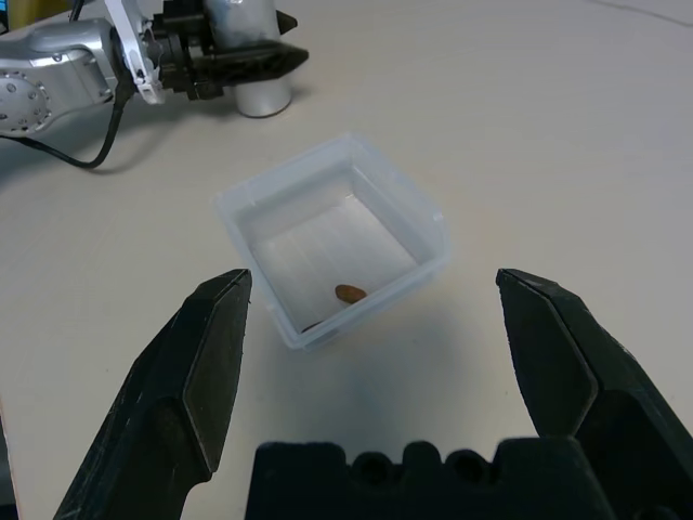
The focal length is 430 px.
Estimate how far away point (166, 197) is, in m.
0.335
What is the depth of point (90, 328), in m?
0.261
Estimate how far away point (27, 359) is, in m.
0.249
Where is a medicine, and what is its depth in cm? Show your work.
Pixel: (349, 293)
Endpoints: (335, 290), (362, 299)
Size in the image = √((362 − 335)² + (299 − 290)²) = 28 px
Real size ≈ 1.7 cm
Distance from the camera = focal length × real size / size in the image = 430 × 1.7 / 28 = 26.1 cm
